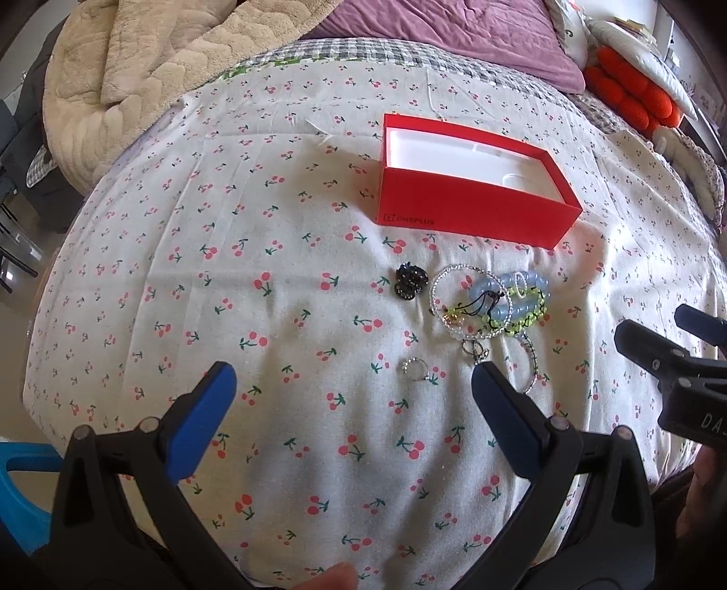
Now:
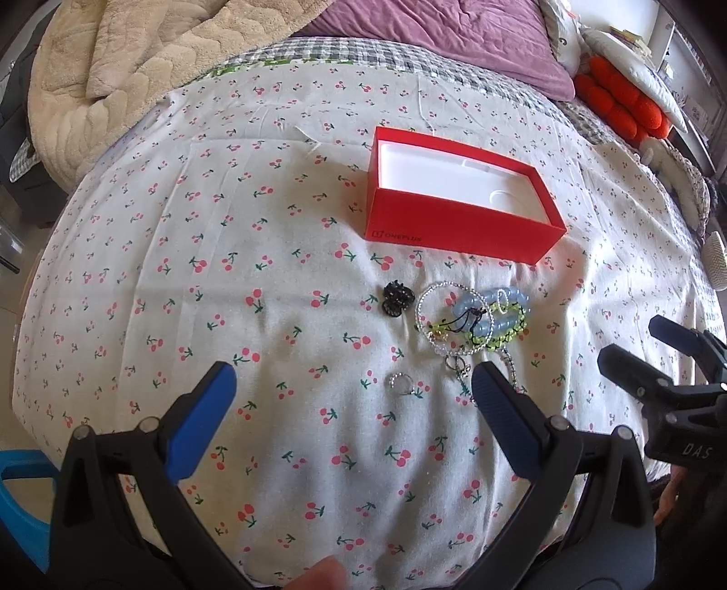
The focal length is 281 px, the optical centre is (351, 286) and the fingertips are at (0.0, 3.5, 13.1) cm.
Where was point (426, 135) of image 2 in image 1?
[436, 121]
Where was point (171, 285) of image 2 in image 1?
[181, 272]
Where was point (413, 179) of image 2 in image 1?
[424, 163]
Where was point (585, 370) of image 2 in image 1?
[609, 358]
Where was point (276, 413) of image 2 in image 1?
[281, 397]
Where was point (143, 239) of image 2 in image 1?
[156, 231]
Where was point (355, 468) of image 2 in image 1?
[364, 459]
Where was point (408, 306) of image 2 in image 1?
[422, 289]
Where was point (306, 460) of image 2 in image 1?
[310, 449]
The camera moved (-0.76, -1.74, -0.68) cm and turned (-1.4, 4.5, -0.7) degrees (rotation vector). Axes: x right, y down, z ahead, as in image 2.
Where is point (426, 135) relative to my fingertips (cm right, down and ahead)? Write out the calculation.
Same point in image 1: (436, 121)
Lens distortion: too large to triangulate
Depth by eye ≈ 22.6 cm
Right of the camera ≈ 6.9 cm
Down from the camera ≈ -13.9 cm
From the fingertips = (right, down, depth) - fingertips = (6.9, -13.9, 22.6) - (0.0, 3.5, 13.1) = (6.9, -17.4, 9.5) cm
Would closing now pinch that exact spot? no
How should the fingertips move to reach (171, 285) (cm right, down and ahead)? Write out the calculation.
Same point in image 1: (181, 272)
Lens distortion: too large to triangulate
Depth by eye ≈ 19.4 cm
Right of the camera ≈ -14.7 cm
Down from the camera ≈ -0.1 cm
From the fingertips = (right, down, depth) - fingertips = (-14.7, -0.1, 19.4) - (0.0, 3.5, 13.1) = (-14.7, -3.6, 6.3) cm
Would closing now pinch that exact spot? no
